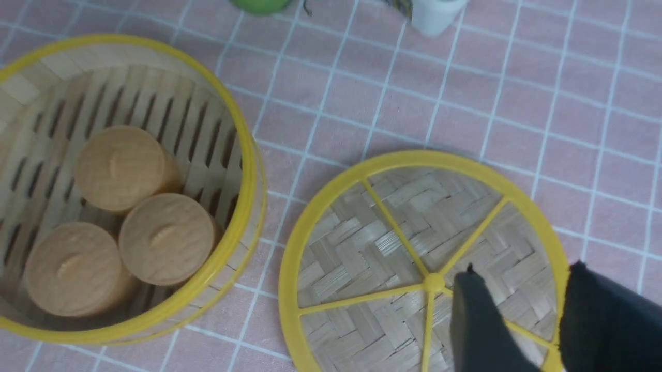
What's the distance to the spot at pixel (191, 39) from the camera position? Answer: 17.3 inches
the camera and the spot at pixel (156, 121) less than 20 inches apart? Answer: Yes
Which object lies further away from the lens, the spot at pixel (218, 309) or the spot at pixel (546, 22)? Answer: The spot at pixel (546, 22)
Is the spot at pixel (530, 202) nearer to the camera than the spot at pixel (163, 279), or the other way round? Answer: The spot at pixel (163, 279)
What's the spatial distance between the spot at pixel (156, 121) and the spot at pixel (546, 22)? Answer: 14.3 inches
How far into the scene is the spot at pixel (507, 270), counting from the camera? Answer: 13.9 inches
